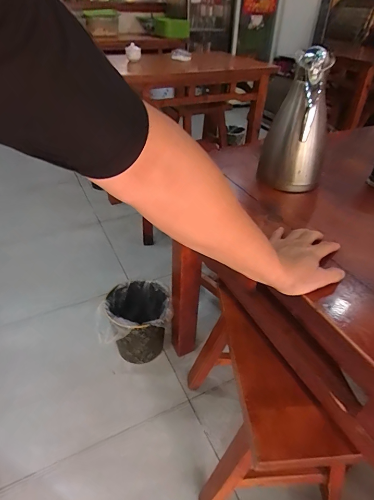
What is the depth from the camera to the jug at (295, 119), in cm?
69.0
